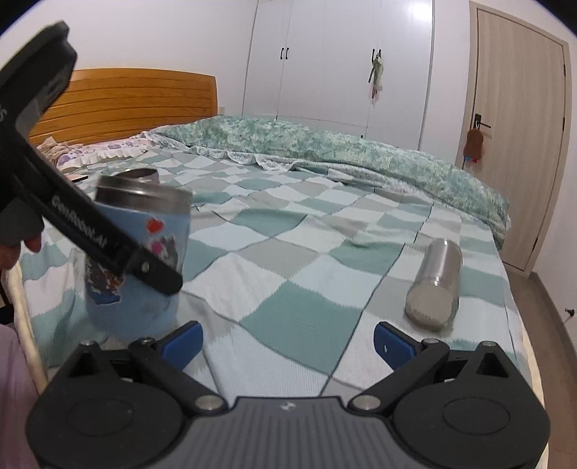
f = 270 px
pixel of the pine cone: Not in this picture
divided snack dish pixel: Can't see any divided snack dish
